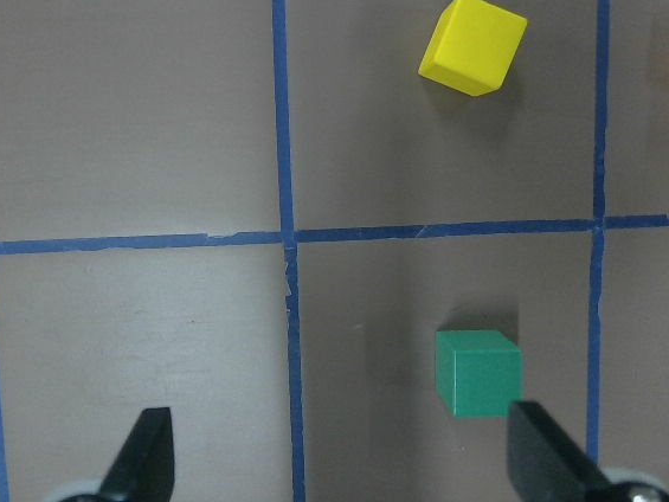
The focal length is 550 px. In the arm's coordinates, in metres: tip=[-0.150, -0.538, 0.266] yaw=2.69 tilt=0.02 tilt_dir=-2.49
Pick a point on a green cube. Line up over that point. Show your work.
Green cube: at (477, 372)
Where the gripper would land: (307, 261)
Offset right in the image ≈ 0.119 m
Offset up in the image ≈ -0.073 m
Image right, in the arm's axes = (cos(yaw), sin(yaw)) = (cos(2.69), sin(2.69)) = (-0.900, 0.436)
Image up, in the arm's axes = (-sin(yaw), cos(yaw)) = (-0.436, -0.900)
Move = offset right × image right + offset up × image up = 0.119 × (-0.900, 0.436) + (-0.073) × (-0.436, -0.900) = (-0.075, 0.118) m
Goal = tip + move = (-0.150, -0.538) + (-0.075, 0.118) = (-0.225, -0.420) m
Distance to move = √((-0.075)² + 0.118²) = 0.140 m
Lined up before the move (within 0.02 m)? 0.140 ≥ 0.02, so no
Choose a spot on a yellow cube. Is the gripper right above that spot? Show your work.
Yellow cube: at (473, 43)
Where the gripper would land: (307, 261)
Offset right in the image ≈ 0.110 m
Offset up in the image ≈ 0.154 m
Image right, in the arm's axes = (cos(yaw), sin(yaw)) = (cos(2.69), sin(2.69)) = (-0.900, 0.436)
Image up, in the arm's axes = (-sin(yaw), cos(yaw)) = (-0.436, -0.900)
Move = offset right × image right + offset up × image up = 0.110 × (-0.900, 0.436) + 0.154 × (-0.436, -0.900) = (-0.166, -0.091) m
Goal = tip + move = (-0.150, -0.538) + (-0.166, -0.091) = (-0.316, -0.629) m
Distance to move = √((-0.166)² + (-0.091)²) = 0.189 m
Lined up (within 0.02 m)? 0.189 ≥ 0.02, so no
